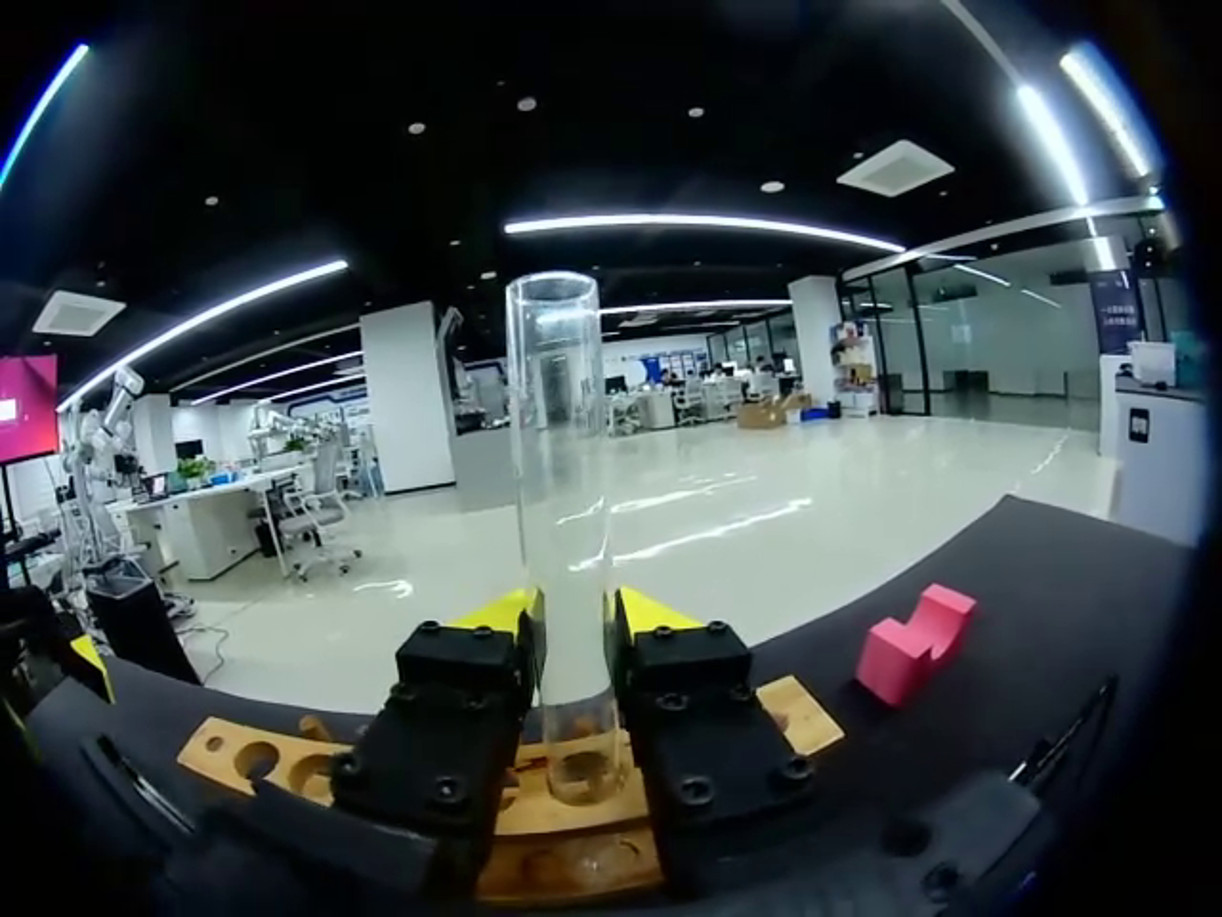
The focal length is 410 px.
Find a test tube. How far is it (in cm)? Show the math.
Pixel: (554, 325)
Edge pixels: (521, 540), (605, 535)
Span in the image = √((605 - 521)² + (540 - 535)²) = 84 px
True span ≈ 2.0 cm
Depth = focal length × true span / span in the image = 410 × 2.0 / 84 = 9.8 cm
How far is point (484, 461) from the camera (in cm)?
365.6
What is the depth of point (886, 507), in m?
2.193
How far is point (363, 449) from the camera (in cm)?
471.0
